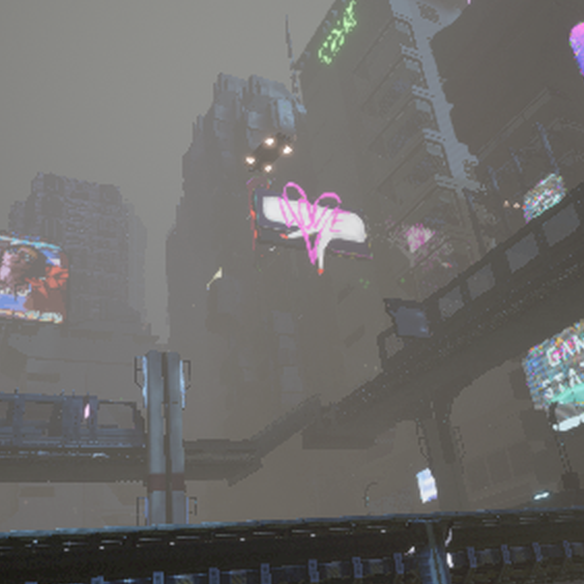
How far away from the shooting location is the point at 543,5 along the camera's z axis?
167 ft

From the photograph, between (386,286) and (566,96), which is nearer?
(566,96)

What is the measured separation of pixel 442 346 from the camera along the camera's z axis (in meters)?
39.8

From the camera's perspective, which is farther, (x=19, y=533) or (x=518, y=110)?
(x=518, y=110)

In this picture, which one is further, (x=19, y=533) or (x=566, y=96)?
(x=566, y=96)

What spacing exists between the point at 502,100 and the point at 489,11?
8.37 meters

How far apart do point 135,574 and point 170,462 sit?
25.8 meters

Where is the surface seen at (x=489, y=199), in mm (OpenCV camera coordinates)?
(16112, -7401, 53435)

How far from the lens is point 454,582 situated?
19056 mm

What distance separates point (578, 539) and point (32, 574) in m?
17.2

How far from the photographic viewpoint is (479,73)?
55786 mm

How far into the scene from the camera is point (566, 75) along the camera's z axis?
50887mm

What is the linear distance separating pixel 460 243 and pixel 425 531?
4821cm

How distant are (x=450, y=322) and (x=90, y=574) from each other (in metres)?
28.6

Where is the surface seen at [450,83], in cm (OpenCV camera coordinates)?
(1403, -1822, 5827)

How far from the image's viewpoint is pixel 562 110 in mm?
48198

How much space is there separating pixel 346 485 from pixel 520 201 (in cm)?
4146

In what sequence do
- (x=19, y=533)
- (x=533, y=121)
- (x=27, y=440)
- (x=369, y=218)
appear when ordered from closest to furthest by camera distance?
(x=19, y=533), (x=27, y=440), (x=533, y=121), (x=369, y=218)

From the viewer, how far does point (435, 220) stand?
65854 mm

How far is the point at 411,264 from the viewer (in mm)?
67639

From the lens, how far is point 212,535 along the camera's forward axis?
15.8m

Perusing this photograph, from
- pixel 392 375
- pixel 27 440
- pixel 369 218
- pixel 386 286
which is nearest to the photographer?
pixel 27 440

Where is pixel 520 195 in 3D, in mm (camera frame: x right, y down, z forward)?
(17771, -7381, 50920)
